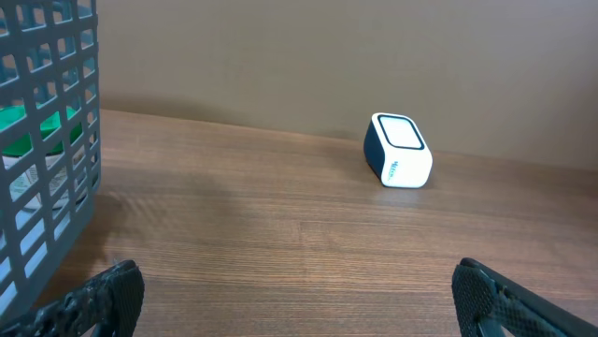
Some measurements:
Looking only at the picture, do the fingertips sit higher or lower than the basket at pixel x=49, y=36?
The fingertips are lower in the picture.
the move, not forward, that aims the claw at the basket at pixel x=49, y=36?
The in-plane displacement between the gripper axis and the basket amounts to 7 inches to the left and 2 inches up.
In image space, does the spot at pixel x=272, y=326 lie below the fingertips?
Yes.
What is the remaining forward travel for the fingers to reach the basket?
Moving straight along its axis, the tool tip reaches the level of the basket after 6 inches.
